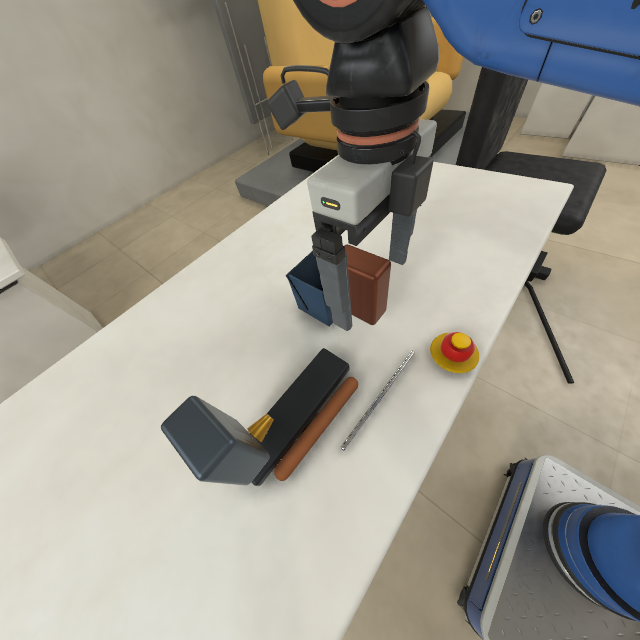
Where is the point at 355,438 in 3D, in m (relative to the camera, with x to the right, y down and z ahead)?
(0.063, 0.212, 0.446)

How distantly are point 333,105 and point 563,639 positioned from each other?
1.160 meters

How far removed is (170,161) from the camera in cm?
291.9

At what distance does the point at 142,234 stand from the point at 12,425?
8.210ft

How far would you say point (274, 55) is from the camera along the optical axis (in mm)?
1873

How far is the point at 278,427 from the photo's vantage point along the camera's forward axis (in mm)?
441

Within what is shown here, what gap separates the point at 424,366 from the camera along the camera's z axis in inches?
19.80

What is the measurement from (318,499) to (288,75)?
2357 mm

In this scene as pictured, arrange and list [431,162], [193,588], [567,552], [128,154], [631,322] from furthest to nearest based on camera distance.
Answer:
1. [128,154]
2. [631,322]
3. [567,552]
4. [193,588]
5. [431,162]

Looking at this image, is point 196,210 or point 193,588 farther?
point 196,210

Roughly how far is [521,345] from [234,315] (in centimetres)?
142.6

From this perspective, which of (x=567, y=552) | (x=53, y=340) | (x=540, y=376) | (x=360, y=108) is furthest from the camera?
(x=53, y=340)

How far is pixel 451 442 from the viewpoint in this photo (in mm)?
1094

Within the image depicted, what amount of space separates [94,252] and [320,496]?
10.440 feet

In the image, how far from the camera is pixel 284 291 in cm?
68.1

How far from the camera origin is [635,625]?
0.594m

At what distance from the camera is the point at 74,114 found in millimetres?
2221

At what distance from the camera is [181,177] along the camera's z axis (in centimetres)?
307.9

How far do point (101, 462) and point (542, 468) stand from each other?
1.183 m

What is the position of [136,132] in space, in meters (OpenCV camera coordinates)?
(-1.898, -1.940, 2.584)

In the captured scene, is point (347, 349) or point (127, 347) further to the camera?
point (127, 347)

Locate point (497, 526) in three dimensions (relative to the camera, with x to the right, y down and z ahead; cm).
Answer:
(57.0, 66.3, 80.2)

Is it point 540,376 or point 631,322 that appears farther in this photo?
point 631,322
